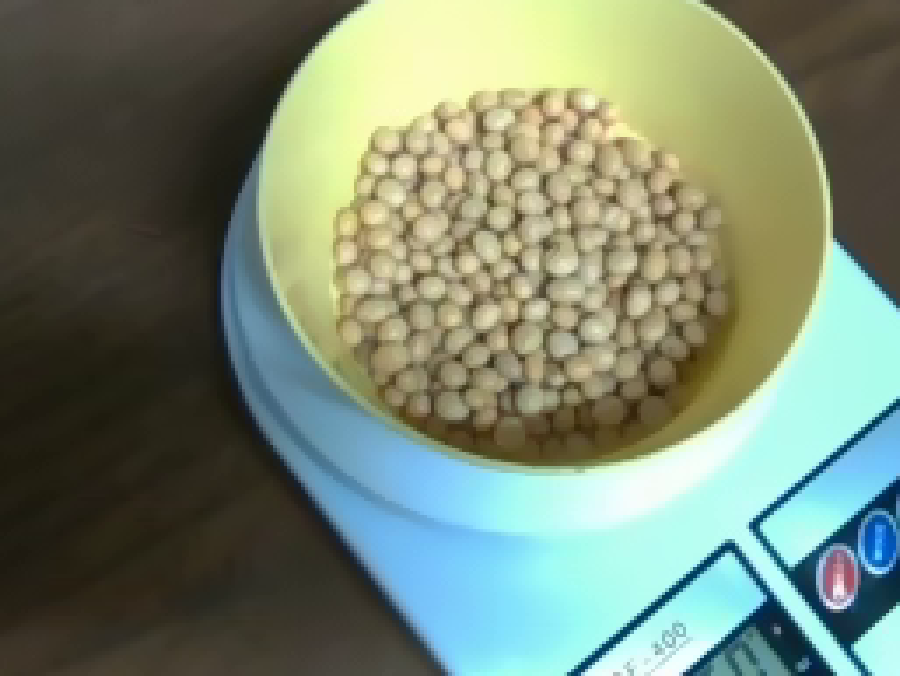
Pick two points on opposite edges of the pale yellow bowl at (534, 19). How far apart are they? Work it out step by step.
Physical span ≈ 11.9 cm
Edge pixels: (276, 124), (814, 303)
Span in the image = √((814 − 276)² + (303 − 124)²) = 567 px
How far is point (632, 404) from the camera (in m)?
0.262
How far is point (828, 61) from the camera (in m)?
0.354
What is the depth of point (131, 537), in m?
0.288
